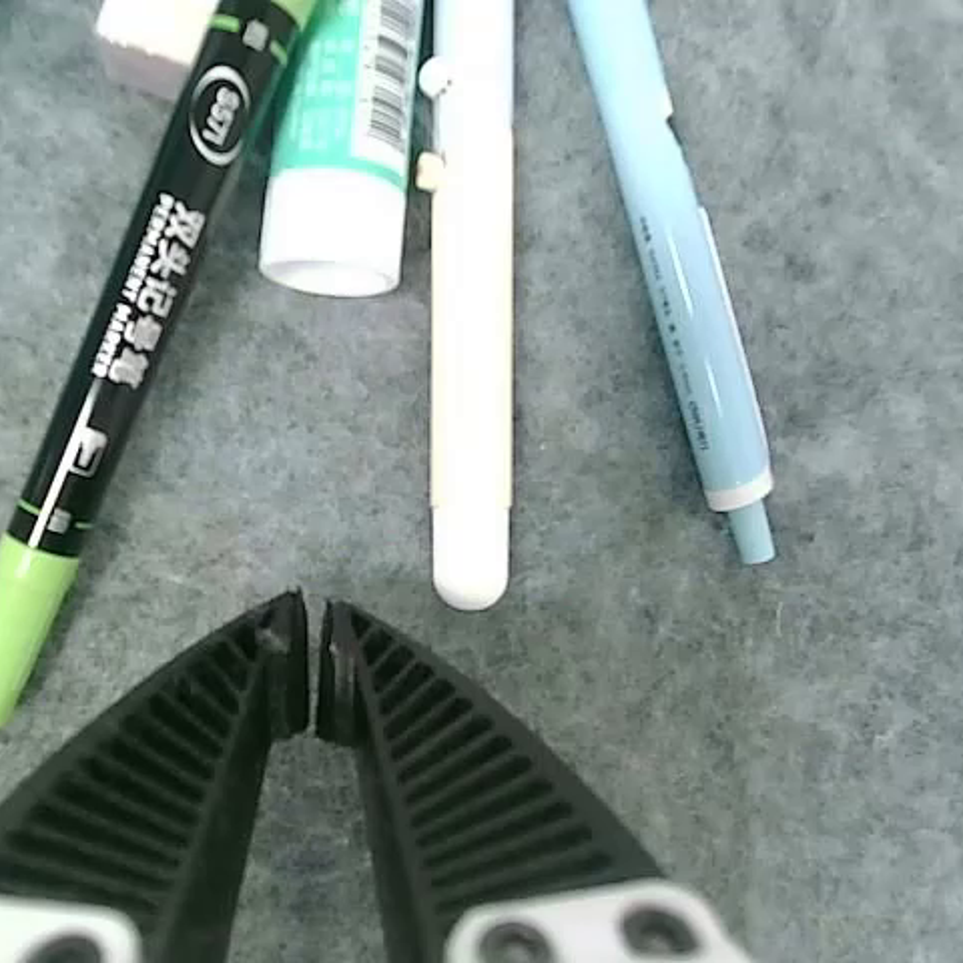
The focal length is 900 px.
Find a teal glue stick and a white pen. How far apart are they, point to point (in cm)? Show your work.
Teal glue stick: pixel (338, 141), depth ≈ 11.8 cm
White pen: pixel (472, 303), depth ≈ 12.9 cm
Difference in the image plane ≈ 2.7 cm
Depth difference = 12.9 - 11.8 = 1.1 cm
Total distance = √(difference in the image plane² + depth difference²) = √(2.7² + 1.1²) = 2.9 cm
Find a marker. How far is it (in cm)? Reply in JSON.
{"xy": [125, 384], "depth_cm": 11.5}
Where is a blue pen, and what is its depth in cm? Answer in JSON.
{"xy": [681, 281], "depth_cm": 14.1}
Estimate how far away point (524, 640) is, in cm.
13.9
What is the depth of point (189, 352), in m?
0.131
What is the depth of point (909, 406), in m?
0.157
